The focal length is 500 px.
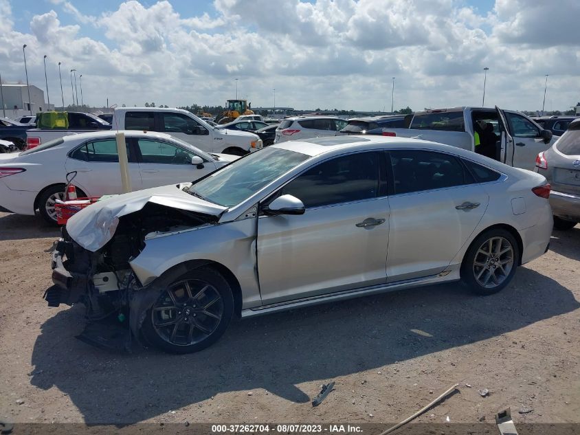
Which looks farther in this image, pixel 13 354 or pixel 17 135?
pixel 17 135

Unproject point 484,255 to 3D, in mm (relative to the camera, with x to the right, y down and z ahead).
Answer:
(2018, 398, 5194)

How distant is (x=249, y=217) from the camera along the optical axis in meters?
4.16

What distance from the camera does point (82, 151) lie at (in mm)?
8323

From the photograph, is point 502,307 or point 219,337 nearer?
point 219,337

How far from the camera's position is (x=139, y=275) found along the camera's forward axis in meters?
3.87

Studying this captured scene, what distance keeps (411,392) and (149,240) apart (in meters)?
2.28

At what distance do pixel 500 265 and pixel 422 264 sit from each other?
3.41ft

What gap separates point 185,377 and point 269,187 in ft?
5.48

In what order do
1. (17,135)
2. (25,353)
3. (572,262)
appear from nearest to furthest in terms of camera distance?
(25,353) < (572,262) < (17,135)

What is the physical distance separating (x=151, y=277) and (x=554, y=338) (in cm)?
348

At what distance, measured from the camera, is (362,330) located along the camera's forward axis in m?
4.53

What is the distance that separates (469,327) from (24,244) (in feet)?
20.3

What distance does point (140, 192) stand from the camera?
16.7ft

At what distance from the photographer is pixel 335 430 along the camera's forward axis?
10.4 feet

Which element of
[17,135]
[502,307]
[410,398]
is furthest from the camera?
[17,135]

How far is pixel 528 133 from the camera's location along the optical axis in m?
10.9

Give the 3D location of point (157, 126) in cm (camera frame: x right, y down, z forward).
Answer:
(-330, -226, 1251)

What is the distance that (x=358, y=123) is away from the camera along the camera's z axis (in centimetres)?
1344

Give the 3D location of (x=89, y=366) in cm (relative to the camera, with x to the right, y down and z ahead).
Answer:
(-158, 117, 395)

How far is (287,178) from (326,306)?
146 cm

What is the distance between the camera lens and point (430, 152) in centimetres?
500
